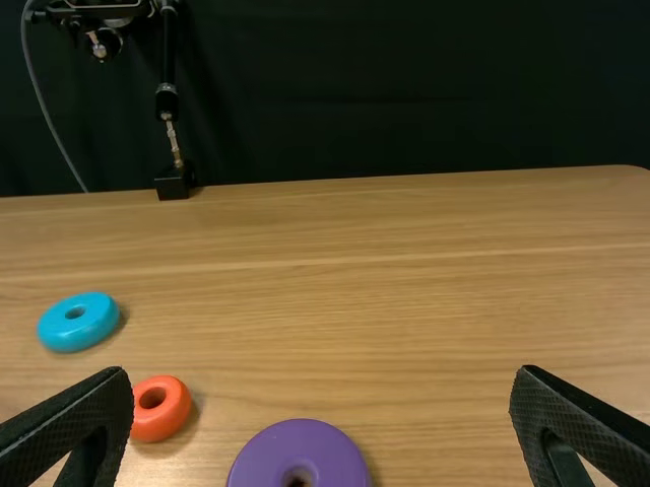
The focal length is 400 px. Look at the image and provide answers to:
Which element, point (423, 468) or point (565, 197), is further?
point (565, 197)

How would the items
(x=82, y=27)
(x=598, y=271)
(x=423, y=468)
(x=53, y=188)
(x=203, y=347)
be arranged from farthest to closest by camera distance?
(x=53, y=188) → (x=82, y=27) → (x=598, y=271) → (x=203, y=347) → (x=423, y=468)

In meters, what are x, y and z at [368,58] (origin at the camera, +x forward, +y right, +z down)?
(0.638, 0.080, -0.304)

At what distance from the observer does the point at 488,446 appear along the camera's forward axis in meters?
0.24

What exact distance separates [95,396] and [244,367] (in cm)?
23.0

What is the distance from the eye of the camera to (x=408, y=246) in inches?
17.30

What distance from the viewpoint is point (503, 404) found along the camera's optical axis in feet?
0.86

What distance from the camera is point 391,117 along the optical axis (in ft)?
2.23

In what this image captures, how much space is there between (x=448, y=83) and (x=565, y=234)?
335 mm

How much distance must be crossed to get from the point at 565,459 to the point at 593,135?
765 millimetres

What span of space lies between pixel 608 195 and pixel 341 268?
392 millimetres

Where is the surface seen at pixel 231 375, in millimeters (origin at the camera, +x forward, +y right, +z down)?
(296, -66, 98)

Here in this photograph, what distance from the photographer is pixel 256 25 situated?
62.5 cm

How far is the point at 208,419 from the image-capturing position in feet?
0.87

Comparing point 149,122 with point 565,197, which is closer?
point 565,197

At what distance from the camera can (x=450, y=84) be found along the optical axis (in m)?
0.65

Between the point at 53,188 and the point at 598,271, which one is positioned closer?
the point at 598,271

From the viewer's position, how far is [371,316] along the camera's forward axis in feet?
1.13

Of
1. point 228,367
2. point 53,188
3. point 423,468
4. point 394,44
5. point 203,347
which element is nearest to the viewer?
point 423,468

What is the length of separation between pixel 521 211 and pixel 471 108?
10.05 inches

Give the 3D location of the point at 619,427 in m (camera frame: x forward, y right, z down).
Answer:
(0.062, 0.048, 0.029)

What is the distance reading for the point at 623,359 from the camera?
0.29 m

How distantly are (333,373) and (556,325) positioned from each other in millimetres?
188
